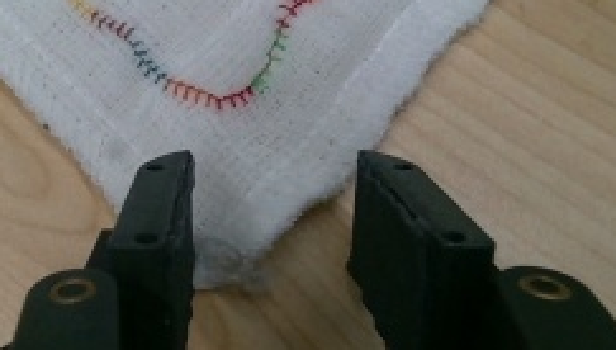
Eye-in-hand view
- point <553, 252> depth value: 120 mm
- point <267, 69> depth value: 124 mm
- depth at point <373, 92>: 125 mm
